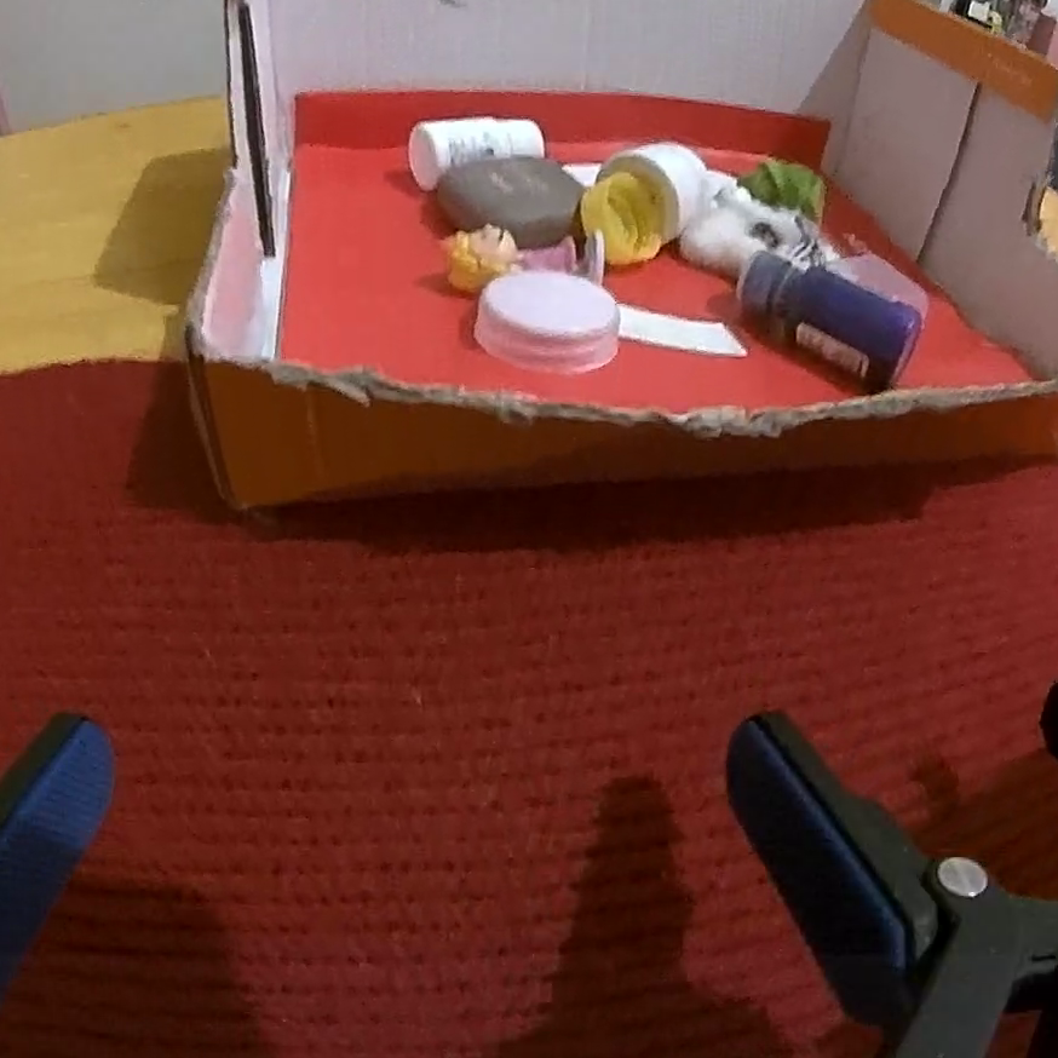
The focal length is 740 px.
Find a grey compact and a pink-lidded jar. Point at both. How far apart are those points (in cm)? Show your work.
Grey compact: at (509, 200), depth ≈ 22.9 cm
Pink-lidded jar: at (547, 317), depth ≈ 19.0 cm
Difference across the image ≈ 5.1 cm
Depth difference = 22.9 − 19.0 = 3.9 cm
Total distance = √(difference across the image² + depth difference²) = √(5.1² + 3.9²) = 6.4 cm
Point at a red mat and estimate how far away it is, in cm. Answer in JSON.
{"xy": [297, 636], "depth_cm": 14.8}
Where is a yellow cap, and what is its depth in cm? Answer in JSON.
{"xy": [620, 218], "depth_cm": 23.4}
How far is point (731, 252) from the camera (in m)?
0.231
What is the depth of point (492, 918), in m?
0.112
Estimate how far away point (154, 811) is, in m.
0.123
